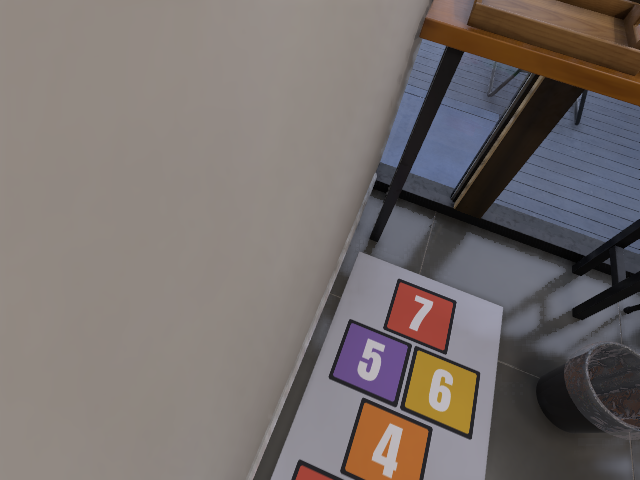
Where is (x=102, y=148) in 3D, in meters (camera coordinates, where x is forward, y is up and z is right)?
(0.081, 0.020, -0.048)

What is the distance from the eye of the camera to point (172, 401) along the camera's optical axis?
0.188 metres

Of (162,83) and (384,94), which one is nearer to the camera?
(162,83)

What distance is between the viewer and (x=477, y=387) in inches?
49.33

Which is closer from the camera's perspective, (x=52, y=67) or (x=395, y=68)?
(x=52, y=67)

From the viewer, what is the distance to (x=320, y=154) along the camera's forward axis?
316 millimetres

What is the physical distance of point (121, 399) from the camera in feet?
0.440

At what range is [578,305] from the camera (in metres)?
1.434

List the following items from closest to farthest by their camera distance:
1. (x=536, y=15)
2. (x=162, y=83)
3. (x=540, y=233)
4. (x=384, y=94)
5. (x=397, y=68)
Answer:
(x=162, y=83), (x=384, y=94), (x=397, y=68), (x=536, y=15), (x=540, y=233)

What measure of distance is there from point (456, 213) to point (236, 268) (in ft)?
5.126

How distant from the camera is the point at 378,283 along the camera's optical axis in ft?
4.682

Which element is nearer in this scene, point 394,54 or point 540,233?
point 394,54

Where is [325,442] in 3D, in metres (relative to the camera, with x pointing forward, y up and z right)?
(1.114, -0.614, 0.017)

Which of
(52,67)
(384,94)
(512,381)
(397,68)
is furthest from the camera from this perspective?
(512,381)

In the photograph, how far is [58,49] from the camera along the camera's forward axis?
0.209 ft

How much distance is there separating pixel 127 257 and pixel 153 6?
0.211 feet

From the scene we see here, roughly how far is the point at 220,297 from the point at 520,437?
1.355 m

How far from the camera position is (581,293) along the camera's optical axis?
1511 mm

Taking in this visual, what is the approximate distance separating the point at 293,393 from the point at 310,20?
46.31 inches

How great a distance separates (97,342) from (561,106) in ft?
4.450

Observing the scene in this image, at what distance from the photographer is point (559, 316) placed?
144.1cm

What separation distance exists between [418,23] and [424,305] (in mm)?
949

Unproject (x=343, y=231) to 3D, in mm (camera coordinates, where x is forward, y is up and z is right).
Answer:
(1027, 24, 66)
